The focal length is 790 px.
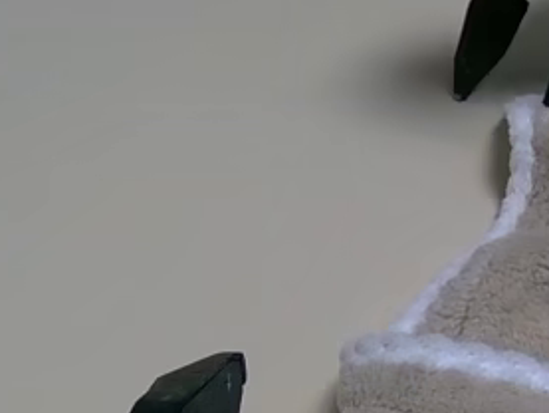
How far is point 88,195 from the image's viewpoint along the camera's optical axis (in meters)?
0.324

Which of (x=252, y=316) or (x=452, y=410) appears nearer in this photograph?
(x=452, y=410)

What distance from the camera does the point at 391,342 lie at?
184 mm

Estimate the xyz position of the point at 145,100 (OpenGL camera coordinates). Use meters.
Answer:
(-0.058, 0.049, -0.383)

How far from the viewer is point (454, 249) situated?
0.871 ft

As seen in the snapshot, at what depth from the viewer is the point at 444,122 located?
0.333 meters

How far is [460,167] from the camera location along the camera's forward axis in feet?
0.998

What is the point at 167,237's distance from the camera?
29.5cm

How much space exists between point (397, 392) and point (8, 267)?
17.1 cm

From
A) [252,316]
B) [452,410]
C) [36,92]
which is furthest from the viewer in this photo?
[36,92]

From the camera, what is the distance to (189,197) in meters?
0.314

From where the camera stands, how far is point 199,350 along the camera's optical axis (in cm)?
24.3

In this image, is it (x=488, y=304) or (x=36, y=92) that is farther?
(x=36, y=92)

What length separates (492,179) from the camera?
296mm

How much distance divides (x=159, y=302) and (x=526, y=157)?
0.141m

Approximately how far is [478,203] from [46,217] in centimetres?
16.7

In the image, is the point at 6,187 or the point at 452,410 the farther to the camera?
the point at 6,187

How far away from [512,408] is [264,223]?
141mm

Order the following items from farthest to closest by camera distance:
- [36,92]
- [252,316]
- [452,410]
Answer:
[36,92] > [252,316] > [452,410]

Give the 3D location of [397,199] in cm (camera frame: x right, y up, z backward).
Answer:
(4.7, 0.2, -29.2)

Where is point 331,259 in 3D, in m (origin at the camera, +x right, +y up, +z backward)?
(0.021, -0.018, -0.269)

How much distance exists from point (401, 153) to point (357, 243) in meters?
0.059

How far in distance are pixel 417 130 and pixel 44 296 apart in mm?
162
